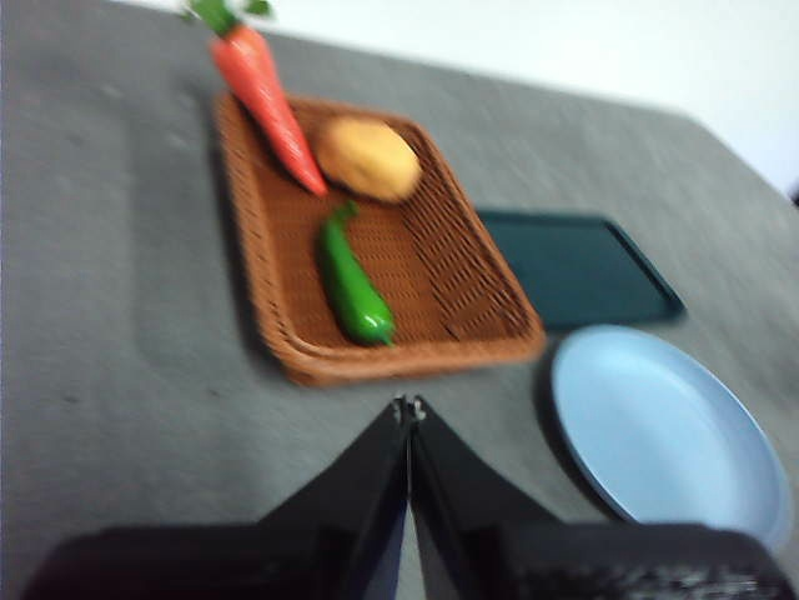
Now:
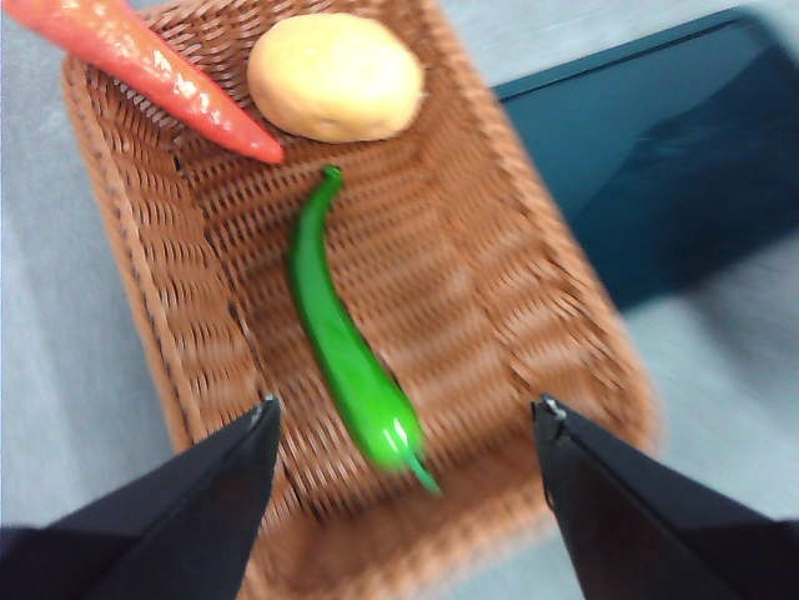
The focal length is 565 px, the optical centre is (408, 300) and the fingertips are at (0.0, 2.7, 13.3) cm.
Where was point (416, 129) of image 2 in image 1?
[410, 205]
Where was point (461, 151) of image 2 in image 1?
[439, 213]
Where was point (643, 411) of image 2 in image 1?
[533, 334]
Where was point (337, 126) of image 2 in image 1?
[366, 180]
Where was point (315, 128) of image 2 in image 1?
[353, 177]
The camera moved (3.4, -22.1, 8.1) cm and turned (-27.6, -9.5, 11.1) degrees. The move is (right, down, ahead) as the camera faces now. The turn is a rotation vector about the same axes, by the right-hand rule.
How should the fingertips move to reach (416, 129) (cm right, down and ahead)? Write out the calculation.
In image 1: (410, 205)
Lens distortion: small
Without the rotation = (410, 205) rotated by (27.6, 9.5, -11.1) degrees = (463, -139)
Parallax in y = -139 - 129 = -268 px
Pixels from centre = -139 - 300 = -439 px
Depth = (focal length × move down - pixels from centre × move ahead) / parallax = (565 × (-22.1) - (-439) × 8.1) / (-268) = (-12486.5 - (-3555.9)) / (-268) = -8930.6 / (-268) = 33.3 cm
Right of the camera = (x - centre x) × depth / focal length = (416 - 408) × 33.3 / 565 = 0.5 cm
Down from the camera = (y - centre y) × depth / focal length = (129 - 300) × 33.3 / 565 = -10.1 cm
From the fingertips = (right, down, depth) - fingertips = (0.5, -10.1, 33.3) - (0.0, 2.7, 13.3) = (0.5, -12.8, 20.0) cm
Would closing now pinch that exact spot? no
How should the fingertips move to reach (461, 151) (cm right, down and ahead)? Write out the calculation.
In image 1: (439, 213)
Lens distortion: small
Without the rotation = (439, 213) rotated by (27.6, 9.5, -11.1) degrees = (501, -138)
Parallax in y = -138 - 151 = -289 px
Pixels from centre = -138 - 300 = -438 px
Depth = (focal length × move down - pixels from centre × move ahead) / parallax = (565 × (-22.1) - (-438) × 8.1) / (-289) = (-12486.5 - (-3547.8)) / (-289) = -8938.7 / (-289) = 30.9 cm
Right of the camera = (x - centre x) × depth / focal length = (461 - 408) × 30.9 / 565 = 2.9 cm
Down from the camera = (y - centre y) × depth / focal length = (151 - 300) × 30.9 / 565 = -8.1 cm
From the fingertips = (right, down, depth) - fingertips = (2.9, -8.1, 30.9) - (0.0, 2.7, 13.3) = (2.9, -10.8, 17.6) cm
Would closing now pinch that exact spot? no
